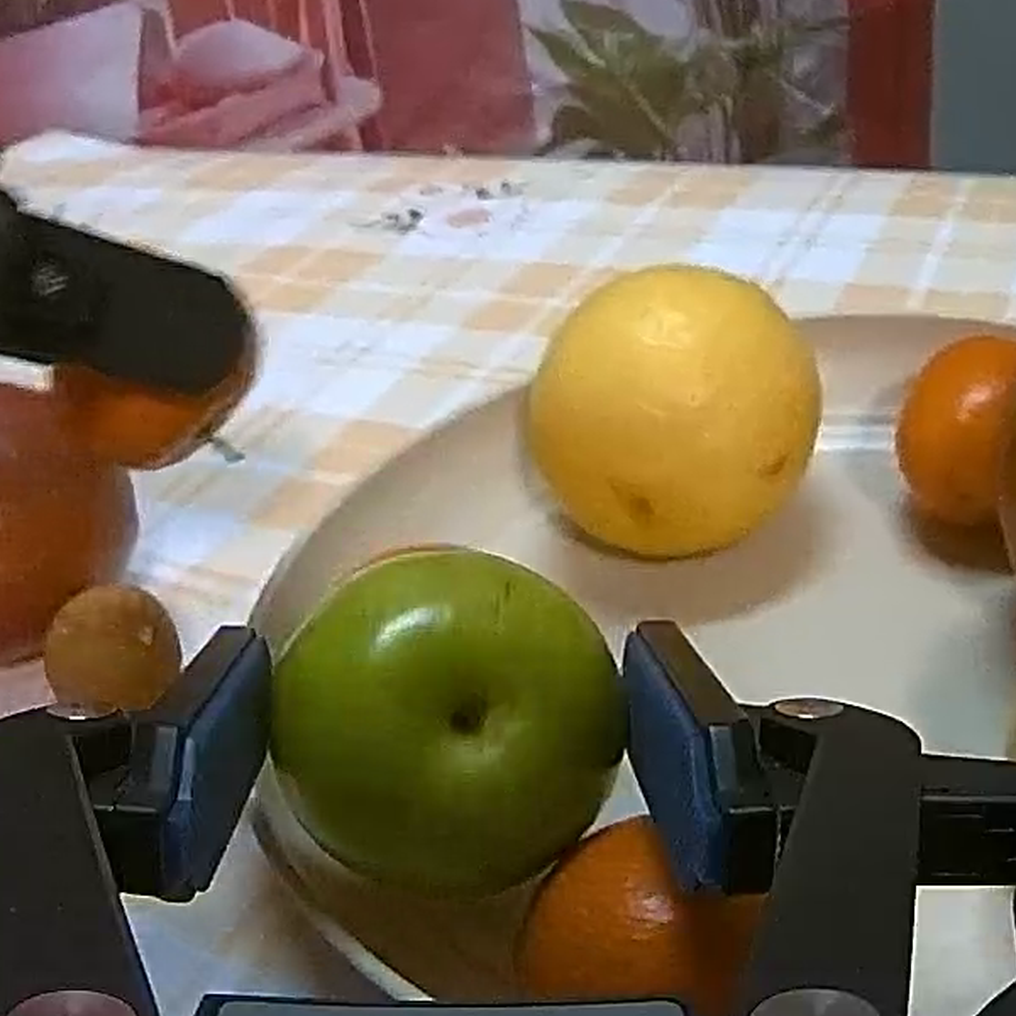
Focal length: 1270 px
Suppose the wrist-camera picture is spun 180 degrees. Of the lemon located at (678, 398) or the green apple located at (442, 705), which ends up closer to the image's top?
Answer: the green apple
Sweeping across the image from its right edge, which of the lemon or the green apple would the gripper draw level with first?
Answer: the lemon
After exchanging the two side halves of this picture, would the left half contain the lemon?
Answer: yes
